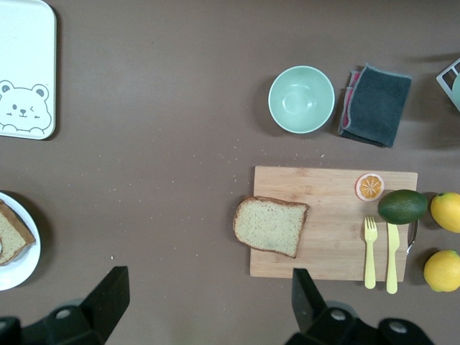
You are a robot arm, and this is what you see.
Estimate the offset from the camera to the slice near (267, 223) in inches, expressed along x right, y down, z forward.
(2.9, 3.9, 22.1)
